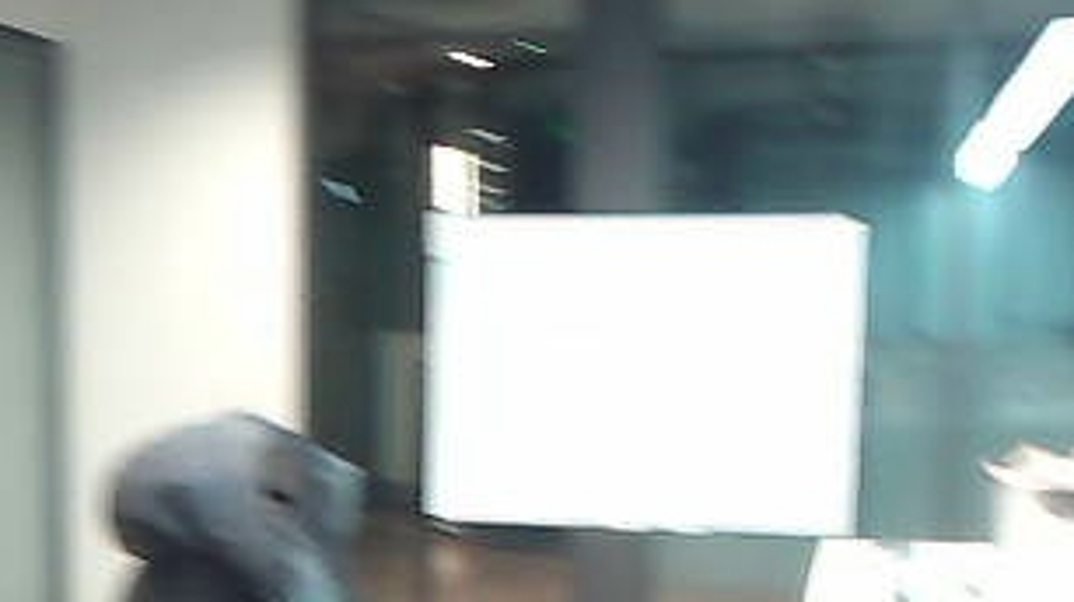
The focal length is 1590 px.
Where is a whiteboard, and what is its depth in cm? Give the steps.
Pixel: (641, 372)
Opposite edges: (640, 531), (646, 216)
Apparent size = sqrt((646 - 640)^2 + (531 - 216)^2) = 315 px
Real size ≈ 57.0 cm
Depth = focal length * real size / apparent size = 1590 * 57.0 / 315 = 287.7 cm
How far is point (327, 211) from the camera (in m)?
4.870
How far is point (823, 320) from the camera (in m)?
2.843
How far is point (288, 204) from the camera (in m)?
4.742
